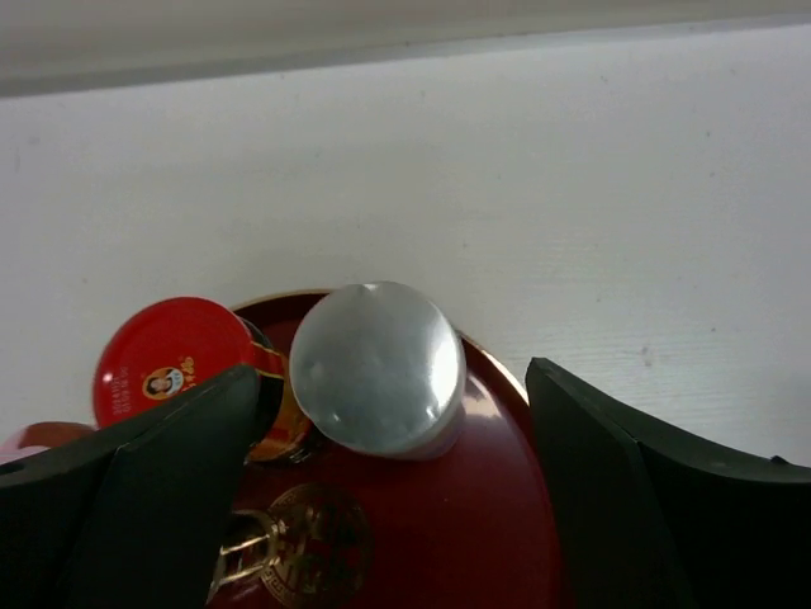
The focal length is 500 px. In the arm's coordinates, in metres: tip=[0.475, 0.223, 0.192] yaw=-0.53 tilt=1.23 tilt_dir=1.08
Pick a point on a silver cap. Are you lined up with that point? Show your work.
Silver cap: at (378, 368)
Going straight down, the gripper lands at: (396, 381)
Error right in the picture ≈ -0.006 m
Error up in the picture ≈ 0.005 m
Picture right, in the arm's axes = (cos(yaw), sin(yaw)) = (cos(-0.53), sin(-0.53)) = (0.863, -0.506)
Picture up, in the arm's axes = (-sin(yaw), cos(yaw)) = (0.506, 0.863)
Move = error right × picture right + error up × picture up = -0.006 × (0.863, -0.506) + 0.005 × (0.506, 0.863) = (-0.003, 0.007) m
Goal = tip + move = (0.475, 0.223) + (-0.003, 0.007) = (0.472, 0.230) m
Distance to move = √((-0.003)² + 0.007²) = 0.008 m
Lined up (within 0.02 m)? 0.008 < 0.02, so yes
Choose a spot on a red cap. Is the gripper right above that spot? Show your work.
Red cap: at (170, 360)
Going straight down, the gripper lands at: (396, 381)
Error right in the picture ≈ -0.089 m
Error up in the picture ≈ 0.014 m
Picture right, in the arm's axes = (cos(yaw), sin(yaw)) = (cos(-0.53), sin(-0.53)) = (0.863, -0.506)
Picture up, in the arm's axes = (-sin(yaw), cos(yaw)) = (0.506, 0.863)
Move = error right × picture right + error up × picture up = -0.089 × (0.863, -0.506) + 0.014 × (0.506, 0.863) = (-0.070, 0.057) m
Goal = tip + move = (0.475, 0.223) + (-0.070, 0.057) = (0.405, 0.280) m
Distance to move = √((-0.070)² + 0.057²) = 0.090 m
Lined up (within 0.02 m)? 0.090 ≥ 0.02, so no
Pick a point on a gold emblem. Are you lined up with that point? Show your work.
Gold emblem: at (298, 546)
Going straight down, the gripper lands at: (396, 381)
Error right in the picture ≈ -0.081 m
Error up in the picture ≈ -0.062 m
Picture right, in the arm's axes = (cos(yaw), sin(yaw)) = (cos(-0.53), sin(-0.53)) = (0.863, -0.506)
Picture up, in the arm's axes = (-sin(yaw), cos(yaw)) = (0.506, 0.863)
Move = error right × picture right + error up × picture up = -0.081 × (0.863, -0.506) + (-0.062) × (0.506, 0.863) = (-0.101, -0.013) m
Goal = tip + move = (0.475, 0.223) + (-0.101, -0.013) = (0.374, 0.210) m
Distance to move = √((-0.101)² + (-0.013)²) = 0.102 m
Lined up (within 0.02 m)? 0.102 ≥ 0.02, so no
